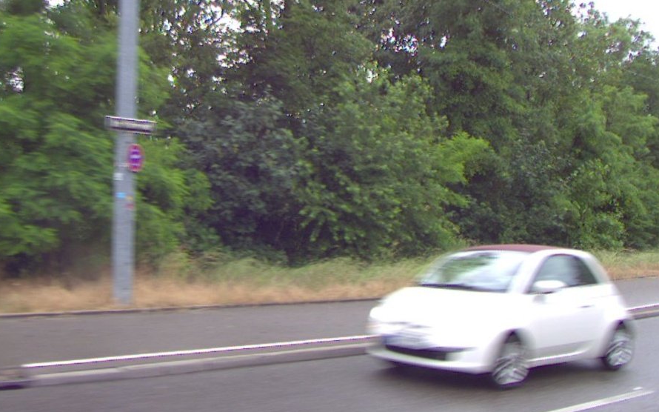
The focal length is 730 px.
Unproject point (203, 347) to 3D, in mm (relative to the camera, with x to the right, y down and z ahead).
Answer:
(-1527, 1647, 8714)

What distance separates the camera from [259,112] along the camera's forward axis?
2012 centimetres

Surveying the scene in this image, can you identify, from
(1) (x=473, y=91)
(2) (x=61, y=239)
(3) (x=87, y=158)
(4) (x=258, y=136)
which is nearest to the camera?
(3) (x=87, y=158)

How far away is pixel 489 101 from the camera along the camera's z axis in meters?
31.7

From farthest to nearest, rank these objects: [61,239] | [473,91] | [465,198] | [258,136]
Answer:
[473,91]
[465,198]
[258,136]
[61,239]

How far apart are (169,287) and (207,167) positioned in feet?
28.4

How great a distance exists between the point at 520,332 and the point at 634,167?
31418mm

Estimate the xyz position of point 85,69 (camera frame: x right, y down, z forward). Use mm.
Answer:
(-4746, -2578, 13739)

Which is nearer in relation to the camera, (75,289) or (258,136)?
(75,289)

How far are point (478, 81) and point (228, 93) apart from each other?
1220 cm

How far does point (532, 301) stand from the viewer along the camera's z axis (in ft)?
28.4

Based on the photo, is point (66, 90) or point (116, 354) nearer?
point (116, 354)

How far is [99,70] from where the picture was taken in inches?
549

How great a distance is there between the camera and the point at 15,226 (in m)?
12.5

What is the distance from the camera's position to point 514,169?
94.3 ft

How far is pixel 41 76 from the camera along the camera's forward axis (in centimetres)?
1279

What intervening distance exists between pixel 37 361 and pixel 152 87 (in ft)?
32.1

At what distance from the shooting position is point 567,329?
8947 millimetres

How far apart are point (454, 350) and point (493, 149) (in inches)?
903

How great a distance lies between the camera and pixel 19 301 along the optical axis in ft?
34.8

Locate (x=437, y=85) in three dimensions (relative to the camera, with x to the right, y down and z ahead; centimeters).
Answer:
(406, -448, 2975)

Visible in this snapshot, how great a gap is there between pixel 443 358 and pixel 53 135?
7.72 meters

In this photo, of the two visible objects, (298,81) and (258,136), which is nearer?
(258,136)
